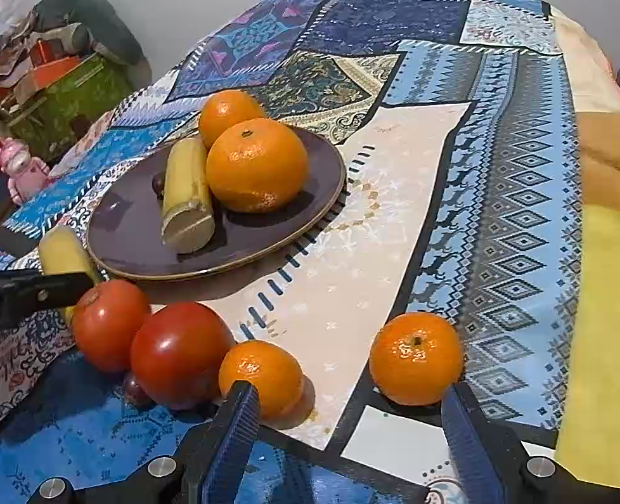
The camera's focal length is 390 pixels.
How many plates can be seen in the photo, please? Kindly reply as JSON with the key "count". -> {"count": 1}
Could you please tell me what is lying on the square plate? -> The plate is actually round, and it holds two orange fruits, a pale yellow stalk piece and a small dark item.
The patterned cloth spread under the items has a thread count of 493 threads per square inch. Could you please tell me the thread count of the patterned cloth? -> 493 threads per square inch
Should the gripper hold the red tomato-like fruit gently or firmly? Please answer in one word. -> Gently
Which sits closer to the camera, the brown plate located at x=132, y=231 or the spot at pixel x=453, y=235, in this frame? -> The spot at pixel x=453, y=235
